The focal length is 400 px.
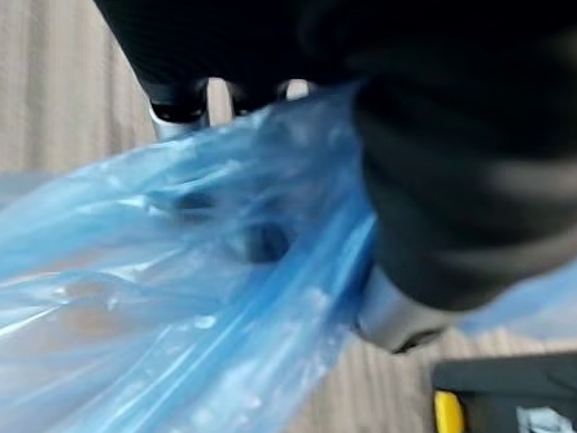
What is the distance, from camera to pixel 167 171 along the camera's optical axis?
136 millimetres

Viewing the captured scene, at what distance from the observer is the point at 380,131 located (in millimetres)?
61

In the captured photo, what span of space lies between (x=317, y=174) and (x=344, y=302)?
0.037m

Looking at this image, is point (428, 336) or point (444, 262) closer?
point (444, 262)

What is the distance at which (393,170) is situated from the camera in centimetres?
6.2

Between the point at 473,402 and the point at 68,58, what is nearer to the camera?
the point at 68,58

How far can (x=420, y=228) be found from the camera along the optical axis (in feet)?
0.209

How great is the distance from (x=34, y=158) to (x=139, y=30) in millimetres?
609

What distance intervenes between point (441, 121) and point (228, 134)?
0.080 meters

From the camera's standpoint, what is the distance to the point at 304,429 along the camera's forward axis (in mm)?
711

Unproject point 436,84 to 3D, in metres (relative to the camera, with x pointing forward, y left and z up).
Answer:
(0.051, -0.018, 0.016)

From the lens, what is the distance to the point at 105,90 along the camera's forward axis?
68.4 centimetres

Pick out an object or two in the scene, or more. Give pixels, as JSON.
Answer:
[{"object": "blue bag", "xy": [125, 332]}]

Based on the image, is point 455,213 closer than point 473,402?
Yes

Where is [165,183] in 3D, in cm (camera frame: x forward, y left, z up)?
(13.7, 3.9, 1.0)

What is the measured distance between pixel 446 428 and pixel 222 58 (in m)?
1.034

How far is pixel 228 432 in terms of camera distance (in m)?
0.115

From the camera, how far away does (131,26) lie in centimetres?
8.2
